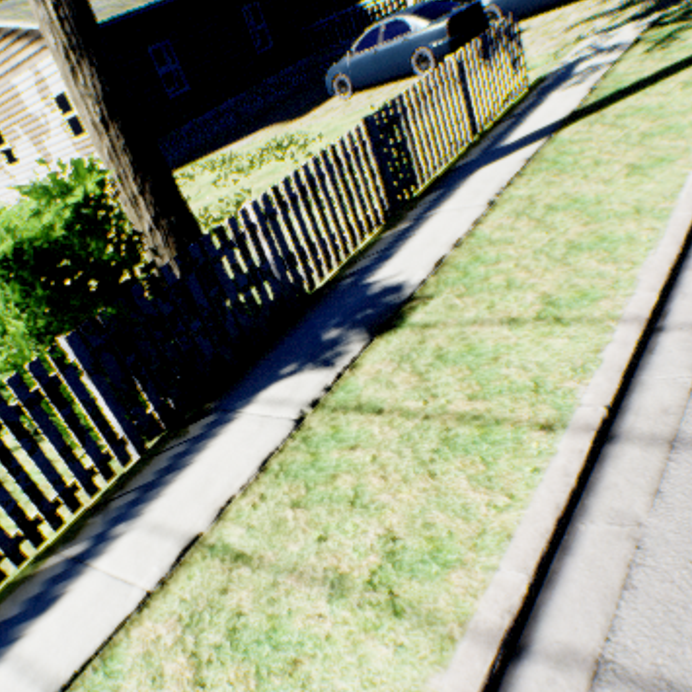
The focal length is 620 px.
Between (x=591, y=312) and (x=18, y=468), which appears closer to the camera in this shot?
(x=18, y=468)

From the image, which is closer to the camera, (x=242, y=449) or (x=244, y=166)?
(x=242, y=449)

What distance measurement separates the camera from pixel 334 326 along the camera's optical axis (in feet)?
20.2

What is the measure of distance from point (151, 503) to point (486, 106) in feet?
28.8

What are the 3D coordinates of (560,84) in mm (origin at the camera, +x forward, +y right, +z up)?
(11225, 3438, 4216)

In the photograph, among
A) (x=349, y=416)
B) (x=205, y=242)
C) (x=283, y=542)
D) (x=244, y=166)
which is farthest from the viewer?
(x=244, y=166)

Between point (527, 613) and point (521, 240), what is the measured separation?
4.18 meters

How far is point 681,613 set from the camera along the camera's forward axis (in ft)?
9.10

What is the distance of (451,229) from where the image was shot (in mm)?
7332

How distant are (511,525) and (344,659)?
3.69ft

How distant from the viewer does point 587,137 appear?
837cm

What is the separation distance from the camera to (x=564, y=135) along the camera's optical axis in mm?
8774

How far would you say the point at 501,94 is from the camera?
36.8 feet

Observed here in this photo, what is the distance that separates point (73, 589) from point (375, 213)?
5878mm

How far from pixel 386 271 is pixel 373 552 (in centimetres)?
397

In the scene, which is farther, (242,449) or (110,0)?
(110,0)

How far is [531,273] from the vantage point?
5.72 m

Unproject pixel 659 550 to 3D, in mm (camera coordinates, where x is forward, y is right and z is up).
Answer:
(3075, 1478, -991)

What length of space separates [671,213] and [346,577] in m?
4.40

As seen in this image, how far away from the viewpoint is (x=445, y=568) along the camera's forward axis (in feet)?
10.5

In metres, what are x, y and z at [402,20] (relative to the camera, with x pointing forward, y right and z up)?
(17.56, 1.35, 8.41)

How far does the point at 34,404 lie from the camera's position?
4.56m

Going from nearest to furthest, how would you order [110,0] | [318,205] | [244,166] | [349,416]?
[349,416] → [318,205] → [244,166] → [110,0]
